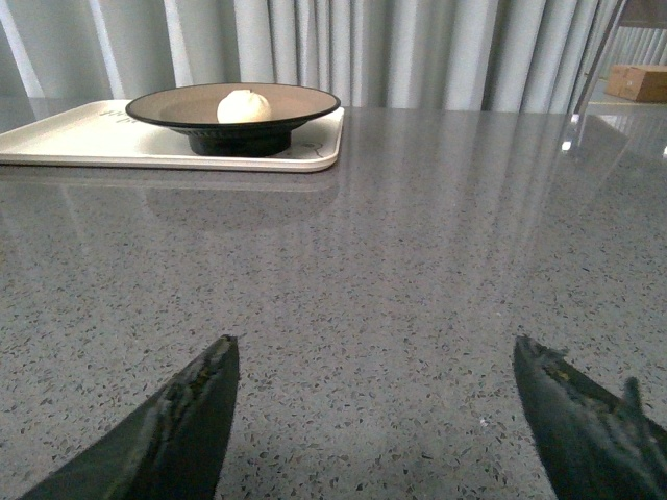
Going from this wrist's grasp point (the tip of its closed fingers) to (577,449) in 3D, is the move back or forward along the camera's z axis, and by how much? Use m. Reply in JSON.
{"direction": "back", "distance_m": 0.023}

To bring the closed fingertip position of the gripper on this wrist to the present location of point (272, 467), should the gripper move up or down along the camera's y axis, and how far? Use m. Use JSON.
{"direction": "down", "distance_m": 0.052}

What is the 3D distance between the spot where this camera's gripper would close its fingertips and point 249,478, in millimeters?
77

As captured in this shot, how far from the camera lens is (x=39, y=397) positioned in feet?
0.558

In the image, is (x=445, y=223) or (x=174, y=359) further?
(x=445, y=223)

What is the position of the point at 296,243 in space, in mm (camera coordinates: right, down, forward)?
(-26, -8, 285)

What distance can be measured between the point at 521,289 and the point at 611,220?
148 mm

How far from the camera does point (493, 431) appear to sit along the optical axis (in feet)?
0.519

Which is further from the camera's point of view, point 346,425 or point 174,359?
point 174,359

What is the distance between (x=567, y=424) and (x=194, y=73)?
72.8cm

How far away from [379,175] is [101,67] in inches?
23.48

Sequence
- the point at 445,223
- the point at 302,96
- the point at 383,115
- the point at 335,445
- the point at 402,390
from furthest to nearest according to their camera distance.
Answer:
the point at 383,115, the point at 302,96, the point at 445,223, the point at 402,390, the point at 335,445

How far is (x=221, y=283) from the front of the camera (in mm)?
243

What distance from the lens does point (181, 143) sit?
0.479 m

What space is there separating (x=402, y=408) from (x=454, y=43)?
65.0 cm

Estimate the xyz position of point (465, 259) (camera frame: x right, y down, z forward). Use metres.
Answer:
(0.085, 0.003, 0.269)

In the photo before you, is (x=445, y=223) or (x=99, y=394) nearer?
(x=99, y=394)

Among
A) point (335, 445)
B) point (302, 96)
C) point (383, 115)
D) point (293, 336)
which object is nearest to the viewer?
point (335, 445)

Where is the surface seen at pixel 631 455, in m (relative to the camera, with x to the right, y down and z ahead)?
(0.048, 0.033, 0.067)

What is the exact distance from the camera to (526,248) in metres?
0.285

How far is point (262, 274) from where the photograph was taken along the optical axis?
25.1cm

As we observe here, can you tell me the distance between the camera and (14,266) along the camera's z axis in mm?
257

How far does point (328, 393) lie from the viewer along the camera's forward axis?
173 millimetres

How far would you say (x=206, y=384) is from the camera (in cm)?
8.1

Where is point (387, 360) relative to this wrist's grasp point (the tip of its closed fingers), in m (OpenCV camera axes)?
(0.016, 0.026, 0.090)

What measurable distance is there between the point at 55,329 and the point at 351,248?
0.174m

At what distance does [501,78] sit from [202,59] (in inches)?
19.18
